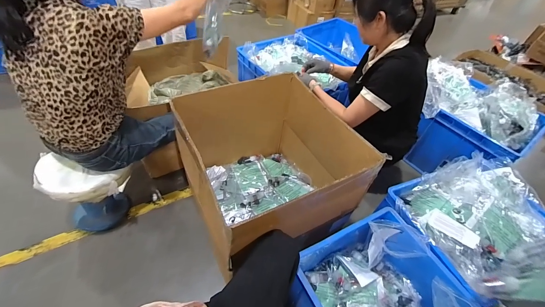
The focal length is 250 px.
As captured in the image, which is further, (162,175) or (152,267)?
(162,175)

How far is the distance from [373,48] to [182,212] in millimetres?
1126

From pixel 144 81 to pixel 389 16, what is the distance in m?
1.101

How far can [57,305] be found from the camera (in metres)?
0.966

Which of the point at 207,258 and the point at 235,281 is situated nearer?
the point at 235,281

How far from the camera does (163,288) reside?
3.321ft

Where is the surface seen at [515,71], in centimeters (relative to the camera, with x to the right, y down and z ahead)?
(157.3, -52.9, 164.0)

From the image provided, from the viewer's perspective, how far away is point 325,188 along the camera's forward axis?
715 mm

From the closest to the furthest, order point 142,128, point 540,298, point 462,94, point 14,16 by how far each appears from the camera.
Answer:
point 540,298, point 14,16, point 142,128, point 462,94

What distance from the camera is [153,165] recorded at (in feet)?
4.106

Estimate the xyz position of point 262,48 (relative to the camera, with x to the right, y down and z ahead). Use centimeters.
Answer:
(-6.4, -64.5, 156.0)

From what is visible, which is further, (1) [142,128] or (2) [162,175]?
(2) [162,175]

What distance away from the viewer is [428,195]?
39.75 inches

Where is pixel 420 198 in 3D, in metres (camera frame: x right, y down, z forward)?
(0.594, 0.180, 1.021)

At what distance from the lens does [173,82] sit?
148.7 cm

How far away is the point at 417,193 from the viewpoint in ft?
3.394

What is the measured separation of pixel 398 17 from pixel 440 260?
2.621ft

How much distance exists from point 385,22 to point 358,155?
17.84 inches

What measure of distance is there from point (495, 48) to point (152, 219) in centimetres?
251.6

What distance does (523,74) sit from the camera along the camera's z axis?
1.579 meters

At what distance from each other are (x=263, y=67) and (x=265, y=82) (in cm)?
35.0

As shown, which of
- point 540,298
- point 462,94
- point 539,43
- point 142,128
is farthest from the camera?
point 539,43

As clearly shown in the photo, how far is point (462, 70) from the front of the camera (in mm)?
1518
